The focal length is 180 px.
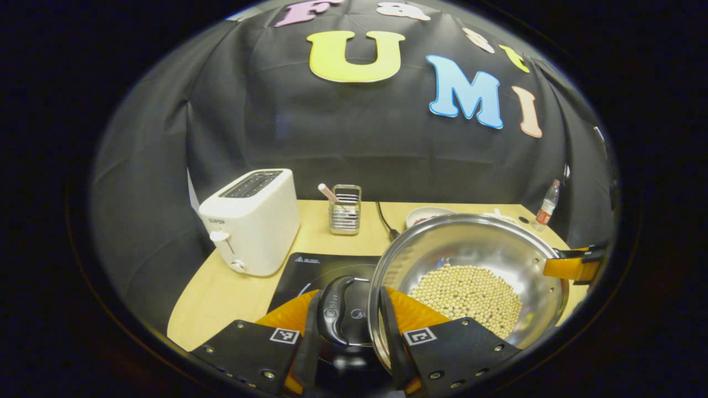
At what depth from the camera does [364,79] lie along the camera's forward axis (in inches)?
17.24

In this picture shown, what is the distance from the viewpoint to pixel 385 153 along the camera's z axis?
0.574 m

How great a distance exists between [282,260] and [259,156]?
1.442 ft

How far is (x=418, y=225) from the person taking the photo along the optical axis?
0.688 feet

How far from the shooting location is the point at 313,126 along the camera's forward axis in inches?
20.28

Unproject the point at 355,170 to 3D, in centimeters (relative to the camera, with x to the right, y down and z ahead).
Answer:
(0.2, -13.0, 60.4)

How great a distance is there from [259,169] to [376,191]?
0.454 meters

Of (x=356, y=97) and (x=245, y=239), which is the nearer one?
(x=245, y=239)

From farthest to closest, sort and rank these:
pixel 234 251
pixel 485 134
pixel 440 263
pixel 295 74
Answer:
pixel 485 134
pixel 295 74
pixel 234 251
pixel 440 263

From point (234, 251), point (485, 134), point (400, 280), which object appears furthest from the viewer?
point (485, 134)

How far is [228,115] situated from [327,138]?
16.07 inches

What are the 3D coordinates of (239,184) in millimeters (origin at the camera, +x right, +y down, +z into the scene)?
(-255, -46, 329)

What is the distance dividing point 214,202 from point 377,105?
0.540 metres

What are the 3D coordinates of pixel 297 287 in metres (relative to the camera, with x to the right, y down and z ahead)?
(-0.093, 0.154, 0.244)

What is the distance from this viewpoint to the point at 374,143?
0.556 meters

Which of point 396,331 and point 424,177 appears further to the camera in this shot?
point 424,177

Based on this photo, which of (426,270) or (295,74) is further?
(295,74)

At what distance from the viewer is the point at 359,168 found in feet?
1.972

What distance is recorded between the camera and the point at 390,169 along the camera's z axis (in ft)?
1.986

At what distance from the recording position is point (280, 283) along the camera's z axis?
251mm

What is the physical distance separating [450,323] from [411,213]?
45.7 centimetres

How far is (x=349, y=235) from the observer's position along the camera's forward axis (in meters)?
0.454

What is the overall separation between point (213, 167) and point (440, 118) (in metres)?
0.900
